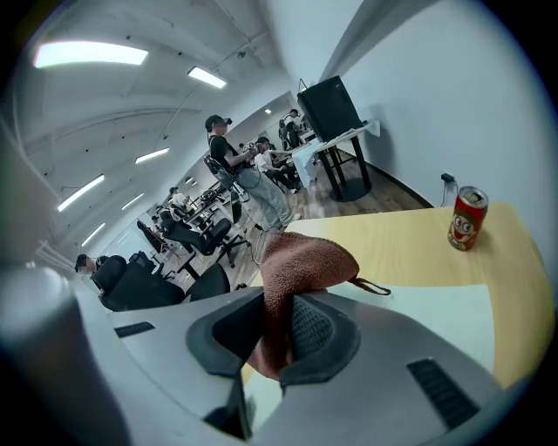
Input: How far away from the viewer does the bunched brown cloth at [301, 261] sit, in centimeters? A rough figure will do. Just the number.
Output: 10
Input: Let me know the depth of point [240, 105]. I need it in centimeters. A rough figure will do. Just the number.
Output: 332
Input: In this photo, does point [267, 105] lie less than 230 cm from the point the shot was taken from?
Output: No
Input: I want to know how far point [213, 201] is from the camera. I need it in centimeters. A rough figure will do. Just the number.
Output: 239
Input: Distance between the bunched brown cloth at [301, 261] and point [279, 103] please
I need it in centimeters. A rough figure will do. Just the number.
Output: 510
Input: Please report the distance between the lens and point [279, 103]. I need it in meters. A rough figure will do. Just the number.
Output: 3.46
